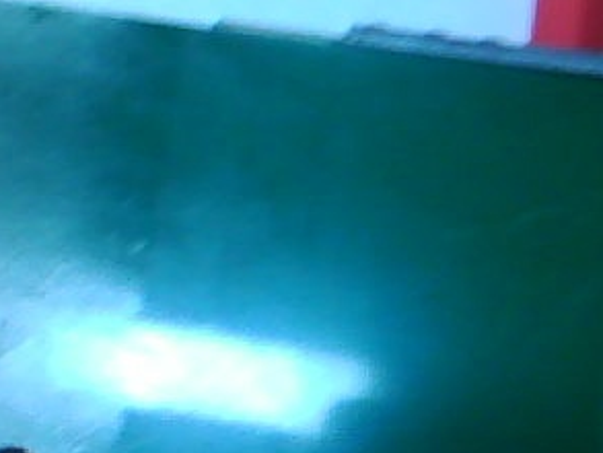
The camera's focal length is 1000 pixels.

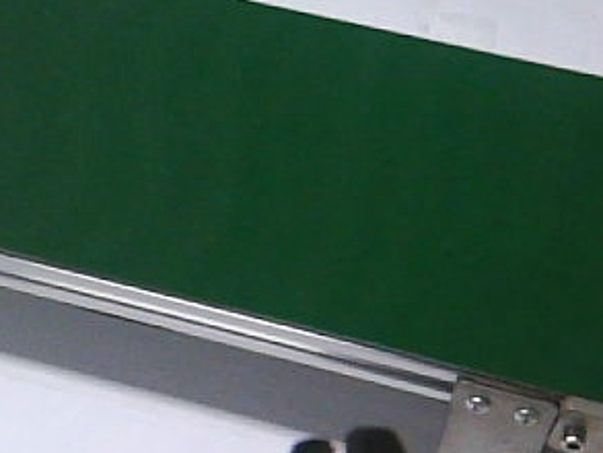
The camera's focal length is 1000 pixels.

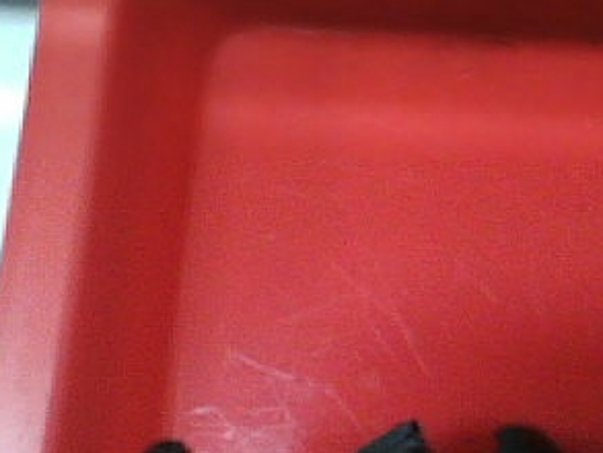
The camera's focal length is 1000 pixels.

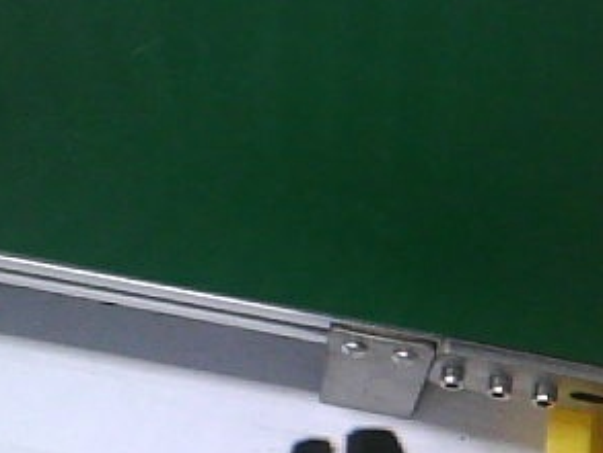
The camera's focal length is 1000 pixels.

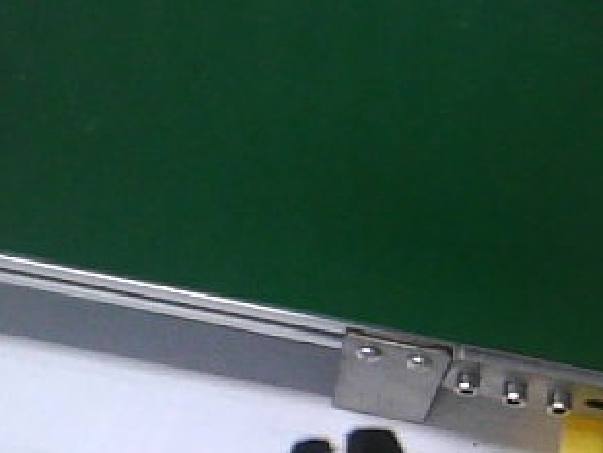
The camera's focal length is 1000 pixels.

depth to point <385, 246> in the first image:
228 millimetres.
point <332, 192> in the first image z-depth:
232 millimetres.
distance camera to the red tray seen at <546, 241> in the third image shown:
185 millimetres.
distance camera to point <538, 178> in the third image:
188 millimetres.
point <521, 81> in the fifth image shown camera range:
346 millimetres.
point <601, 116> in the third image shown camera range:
190 millimetres.
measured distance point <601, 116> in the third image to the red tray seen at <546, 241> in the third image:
27 millimetres.
